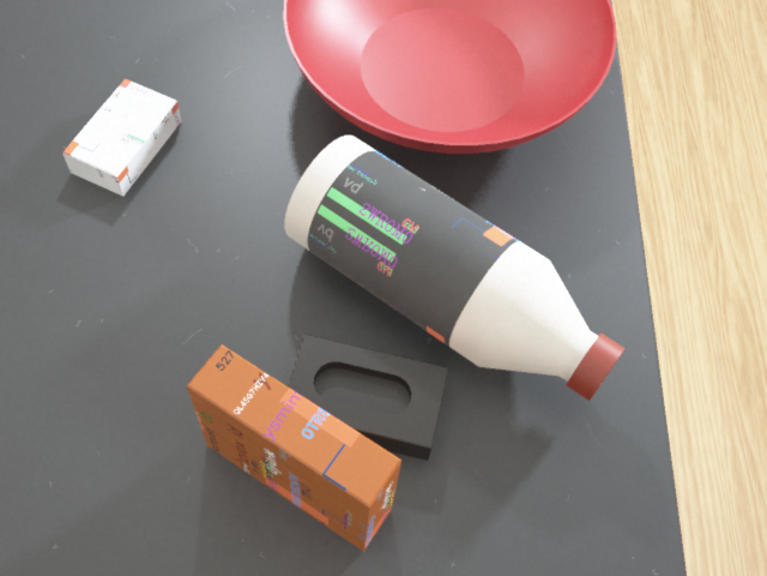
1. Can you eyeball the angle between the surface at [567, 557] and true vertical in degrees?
90
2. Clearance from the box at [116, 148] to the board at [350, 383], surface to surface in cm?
14
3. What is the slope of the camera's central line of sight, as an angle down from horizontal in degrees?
60
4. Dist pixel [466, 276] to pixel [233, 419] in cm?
13
